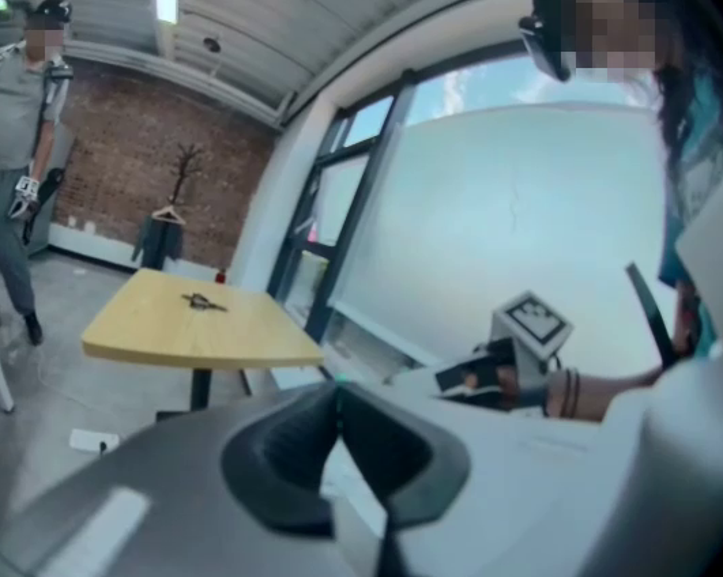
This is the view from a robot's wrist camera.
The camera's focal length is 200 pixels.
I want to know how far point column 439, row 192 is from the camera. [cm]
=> 92 cm
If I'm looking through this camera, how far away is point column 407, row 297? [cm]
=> 97 cm
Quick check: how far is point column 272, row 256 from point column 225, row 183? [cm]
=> 134 cm
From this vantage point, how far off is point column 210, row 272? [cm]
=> 220 cm
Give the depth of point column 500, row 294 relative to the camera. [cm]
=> 71 cm
